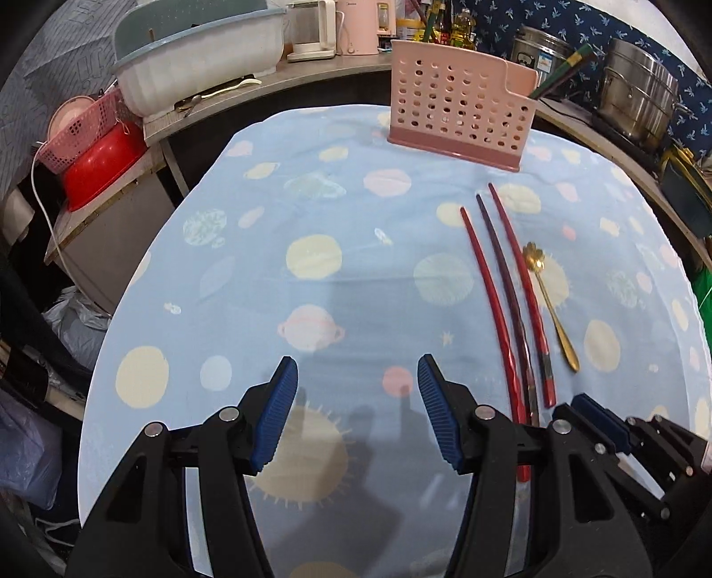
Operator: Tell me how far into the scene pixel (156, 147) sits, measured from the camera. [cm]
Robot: 45.0
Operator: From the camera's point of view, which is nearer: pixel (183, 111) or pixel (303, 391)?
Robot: pixel (303, 391)
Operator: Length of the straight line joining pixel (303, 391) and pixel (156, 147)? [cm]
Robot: 65.8
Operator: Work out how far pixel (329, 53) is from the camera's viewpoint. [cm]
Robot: 57.6
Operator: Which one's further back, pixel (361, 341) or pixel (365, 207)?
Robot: pixel (365, 207)
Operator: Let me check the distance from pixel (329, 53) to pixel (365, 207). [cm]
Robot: 69.9
